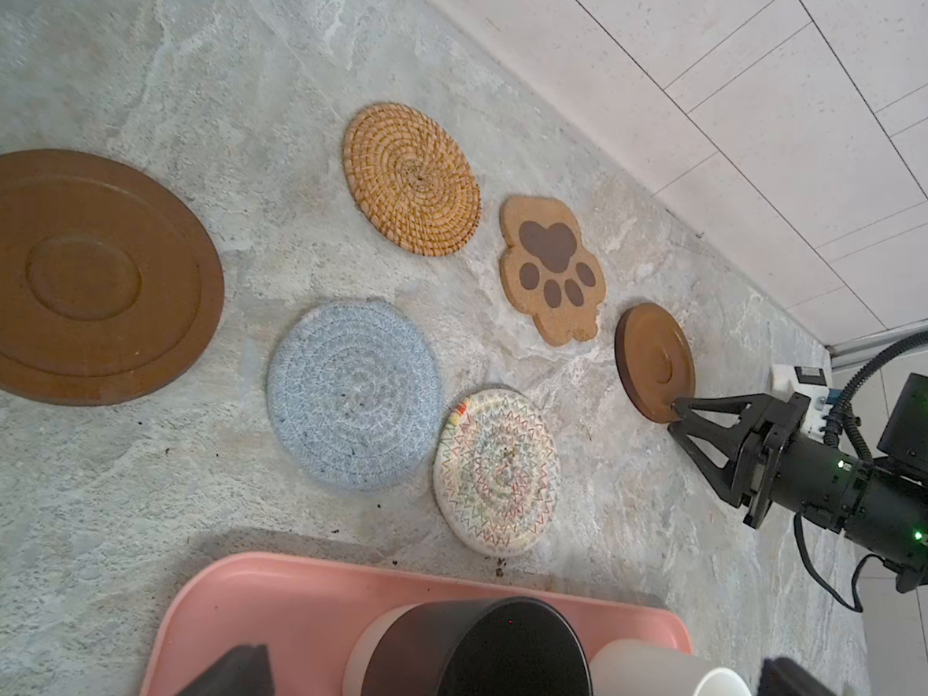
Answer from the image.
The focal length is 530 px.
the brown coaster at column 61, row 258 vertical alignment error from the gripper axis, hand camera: 0.024 m up
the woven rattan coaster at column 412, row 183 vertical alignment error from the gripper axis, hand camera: 0.030 m up
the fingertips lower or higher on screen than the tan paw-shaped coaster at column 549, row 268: lower
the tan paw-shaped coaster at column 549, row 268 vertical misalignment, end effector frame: 0.039 m down
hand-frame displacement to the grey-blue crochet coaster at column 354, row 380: 0.091 m left, 0.056 m down, 0.213 m forward
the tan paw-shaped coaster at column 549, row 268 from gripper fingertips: 0.370 m
